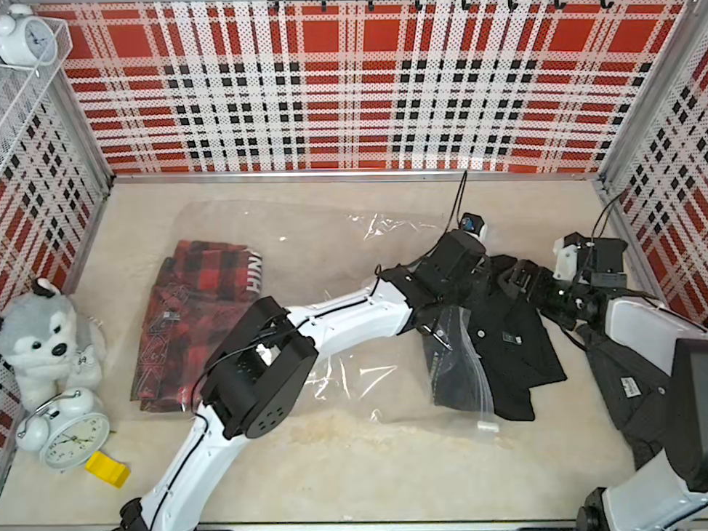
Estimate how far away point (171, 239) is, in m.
1.12
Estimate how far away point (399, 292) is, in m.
0.69
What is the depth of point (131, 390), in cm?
89.3
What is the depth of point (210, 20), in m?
0.98
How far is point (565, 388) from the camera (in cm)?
91.4
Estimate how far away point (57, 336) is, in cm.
79.5
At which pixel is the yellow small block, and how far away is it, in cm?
(104, 467), 81.5 cm
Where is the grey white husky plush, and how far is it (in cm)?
(52, 348), 78.2 cm
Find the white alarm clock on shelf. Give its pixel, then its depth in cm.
(21, 37), 81.3 cm
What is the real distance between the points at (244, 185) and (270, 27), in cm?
40.2
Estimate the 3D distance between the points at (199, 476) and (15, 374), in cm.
43.8
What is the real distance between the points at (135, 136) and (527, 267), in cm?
87.1
